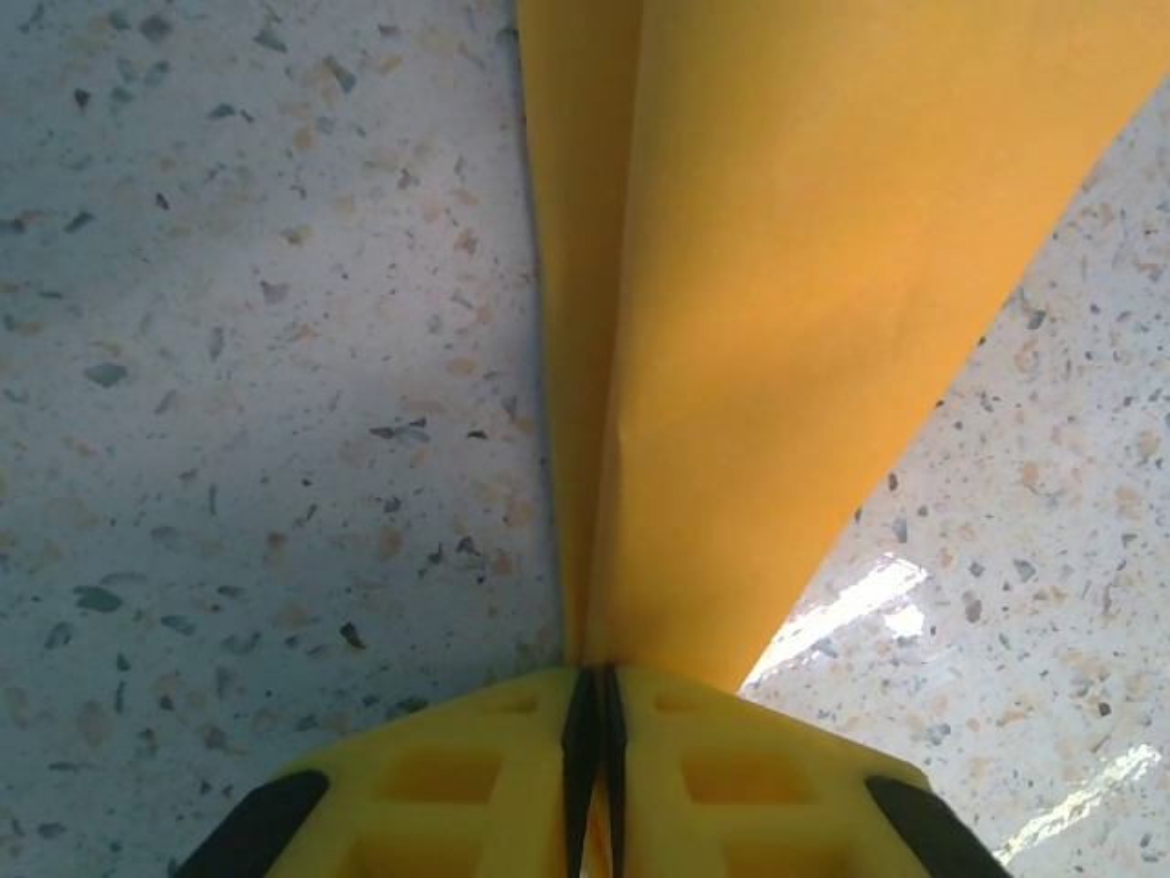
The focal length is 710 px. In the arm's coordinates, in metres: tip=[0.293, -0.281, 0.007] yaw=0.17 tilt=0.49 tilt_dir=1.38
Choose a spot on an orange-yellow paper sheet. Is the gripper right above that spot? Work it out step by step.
Orange-yellow paper sheet: at (797, 200)
Where the gripper would land: (594, 699)
Offset right in the picture ≈ 0.019 m
Offset up in the picture ≈ 0.061 m
Picture right, in the arm's axes = (cos(yaw), sin(yaw)) = (cos(0.17), sin(0.17)) = (0.986, 0.169)
Picture up, in the arm's axes = (-sin(yaw), cos(yaw)) = (-0.169, 0.986)
Move = offset right * picture right + offset up * picture up = 0.019 * (0.986, 0.169) + 0.061 * (-0.169, 0.986) = (0.008, 0.063) m
Target = tip + move = (0.293, -0.281) + (0.008, 0.063) = (0.301, -0.218) m
Length of the move = sqrt(0.008^2 + 0.063^2) = 0.064 m
Lined up (within 0.02 m)? 0.064 >= 0.02, so no
